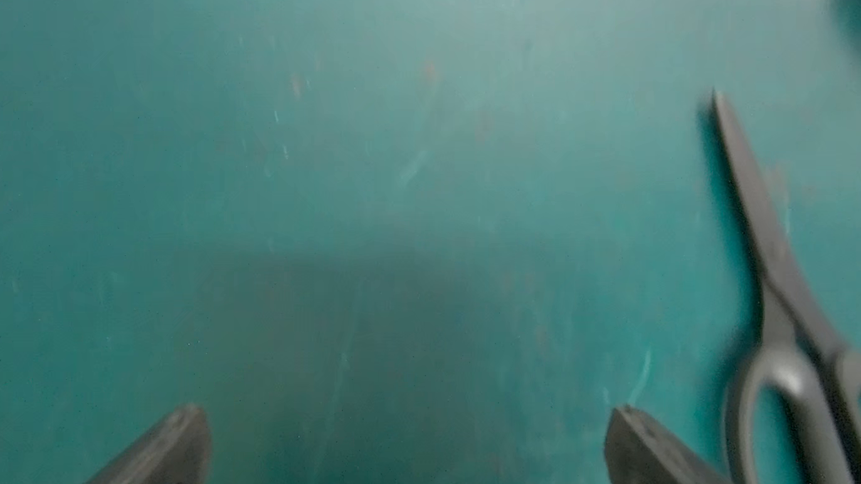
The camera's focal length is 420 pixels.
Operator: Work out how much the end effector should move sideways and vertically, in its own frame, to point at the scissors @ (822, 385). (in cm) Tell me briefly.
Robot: It's 14.6 centimetres right and 3.6 centimetres down.
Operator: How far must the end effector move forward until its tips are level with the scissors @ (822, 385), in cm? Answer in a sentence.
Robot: Along where the gripper points, the separation between its tips and the scissors @ (822, 385) is 4.1 centimetres.
